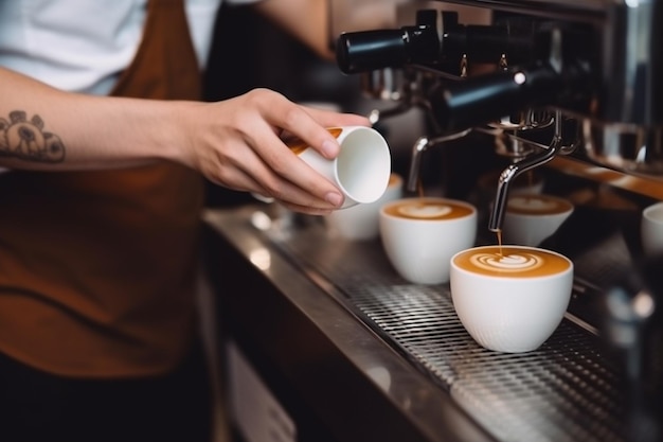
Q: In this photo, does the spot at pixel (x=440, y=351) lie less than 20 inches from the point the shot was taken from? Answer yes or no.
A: No
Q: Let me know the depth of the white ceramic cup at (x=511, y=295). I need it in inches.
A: 43.1 inches
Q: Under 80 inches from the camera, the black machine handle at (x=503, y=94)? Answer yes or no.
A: Yes
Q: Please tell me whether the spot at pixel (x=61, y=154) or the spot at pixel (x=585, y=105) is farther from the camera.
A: The spot at pixel (x=61, y=154)
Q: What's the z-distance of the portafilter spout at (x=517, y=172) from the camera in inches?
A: 44.2 inches
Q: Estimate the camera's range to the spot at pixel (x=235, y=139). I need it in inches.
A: 44.5 inches
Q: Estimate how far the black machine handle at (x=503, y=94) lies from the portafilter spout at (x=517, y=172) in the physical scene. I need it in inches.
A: 6.2 inches
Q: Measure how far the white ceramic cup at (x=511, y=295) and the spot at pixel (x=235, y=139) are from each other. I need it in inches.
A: 10.0 inches
